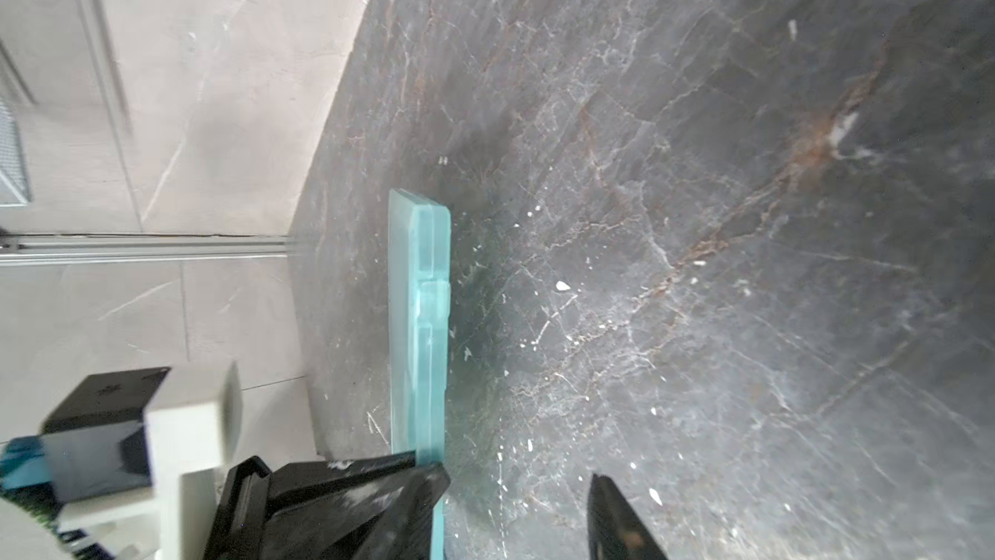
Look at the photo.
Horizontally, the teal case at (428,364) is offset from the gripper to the left.
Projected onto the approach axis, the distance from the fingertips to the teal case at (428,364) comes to 8.5 cm.
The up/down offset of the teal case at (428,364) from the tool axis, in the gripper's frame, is 3.0 cm down.
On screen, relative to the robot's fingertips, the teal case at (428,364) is higher.
